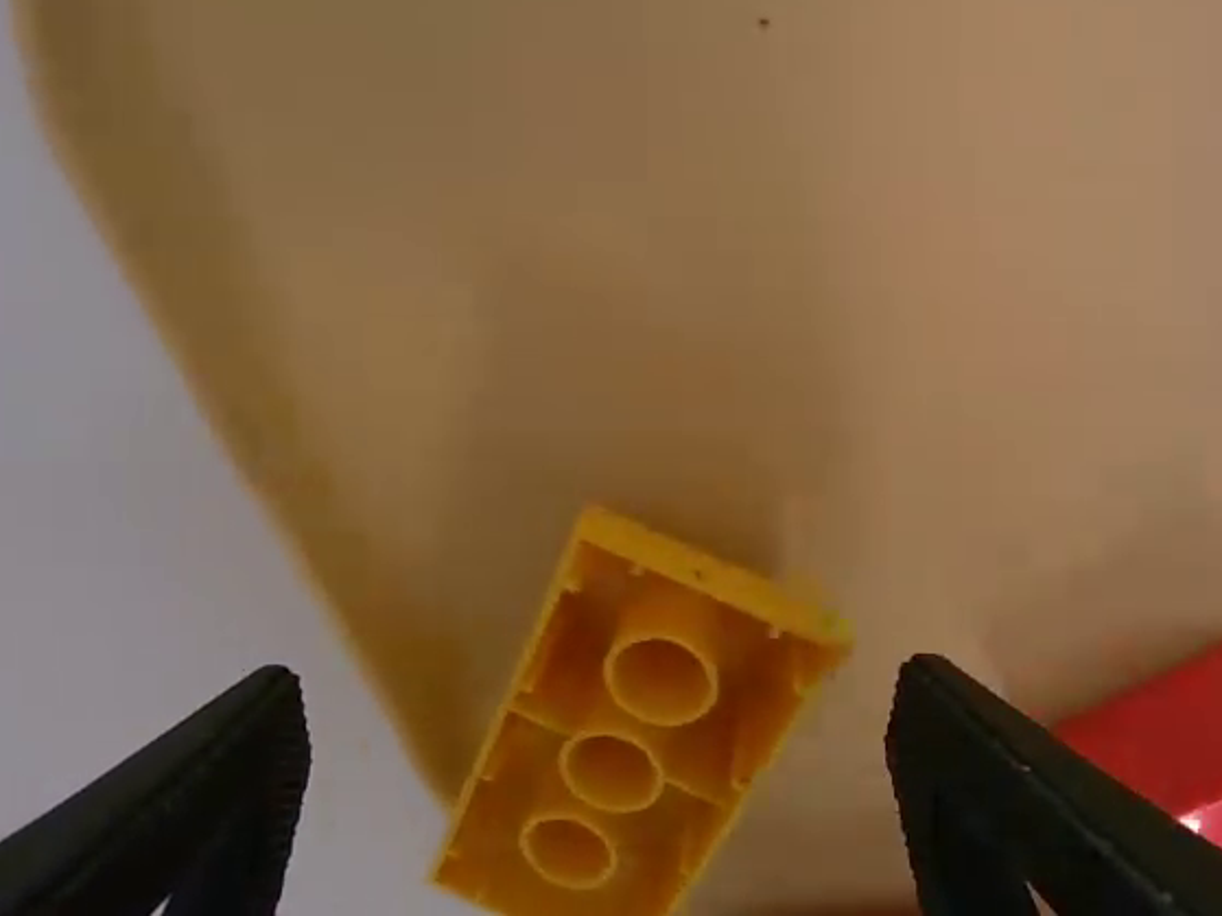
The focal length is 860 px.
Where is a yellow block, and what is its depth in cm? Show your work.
Pixel: (613, 731)
Endpoints: (510, 693), (745, 794)
Apparent size = √((745 - 510)² + (794 - 693)²) = 256 px
True size ≈ 3.1 cm
Distance = focal length · true size / apparent size = 860 · 3.1 / 256 = 10.4 cm
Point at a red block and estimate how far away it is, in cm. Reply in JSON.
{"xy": [1199, 742], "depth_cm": 10.0}
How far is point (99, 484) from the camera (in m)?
0.14
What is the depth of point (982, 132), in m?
0.09
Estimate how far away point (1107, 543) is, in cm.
10.6
